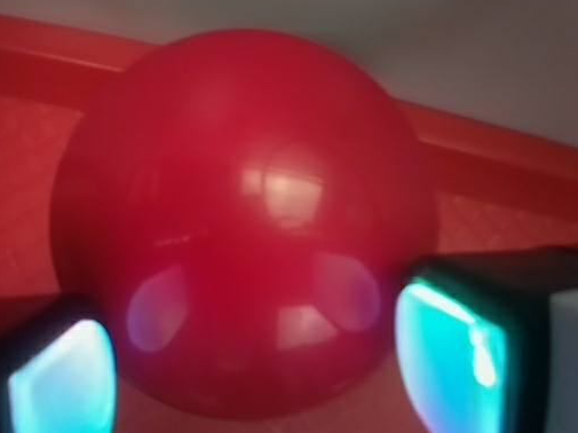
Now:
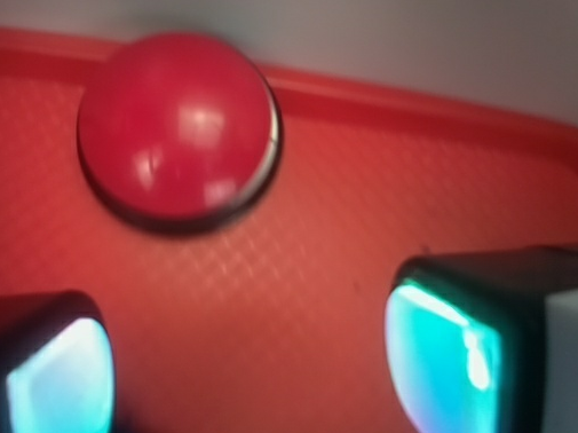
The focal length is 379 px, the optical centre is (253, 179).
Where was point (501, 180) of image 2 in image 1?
out of view
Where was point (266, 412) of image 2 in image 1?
out of view
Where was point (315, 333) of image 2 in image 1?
out of view
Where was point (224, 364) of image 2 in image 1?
out of view
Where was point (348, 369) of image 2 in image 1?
out of view
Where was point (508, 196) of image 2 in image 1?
out of view
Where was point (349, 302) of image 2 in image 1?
out of view
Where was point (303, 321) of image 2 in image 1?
out of view
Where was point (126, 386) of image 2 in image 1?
out of view
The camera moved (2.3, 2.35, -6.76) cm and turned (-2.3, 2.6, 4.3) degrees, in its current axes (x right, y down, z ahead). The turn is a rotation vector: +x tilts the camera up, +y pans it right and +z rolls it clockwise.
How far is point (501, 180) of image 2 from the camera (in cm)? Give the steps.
Same point in image 1: out of view, so can't triangulate
Estimated depth ≈ 19.9 cm
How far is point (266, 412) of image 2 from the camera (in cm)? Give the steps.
Same point in image 1: out of view, so can't triangulate
Estimated depth ≈ 14.8 cm
